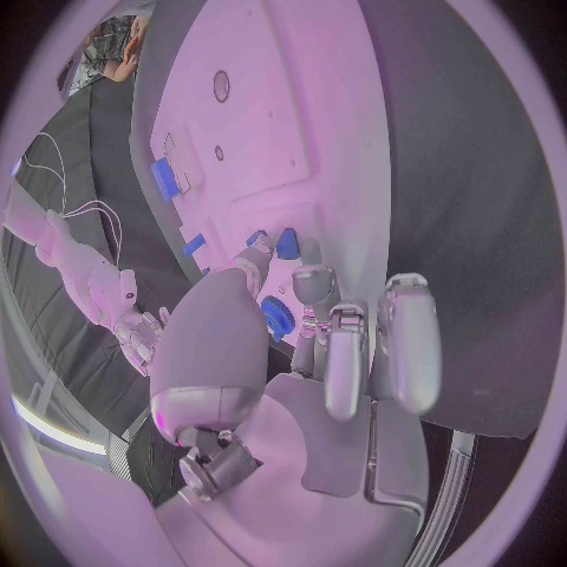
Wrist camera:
Could you work out the distance between point [409, 214] and the round blue disc @ [277, 314]? Use a full sentence. Answer: Point [409, 214] and the round blue disc @ [277, 314] are 7.1 inches apart.
The round blue disc @ [277, 314] closer than 4.2 inches to the lens? Answer: no
What's the range from the camera to point [347, 187]? Use a full sentence. Answer: The camera is separated from point [347, 187] by 3.5 inches.
what depth is point [184, 221] at
Use a full sentence. Answer: The camera is separated from point [184, 221] by 11.5 inches.
From point [325, 117], how far is point [213, 128]? Use a full sentence. Answer: Measured point to point, point [325, 117] and point [213, 128] are 4.3 inches apart.
What is the distance between the camera and point [409, 214]? Use a full sentence. Answer: From the lens, point [409, 214] is about 3.1 inches away.
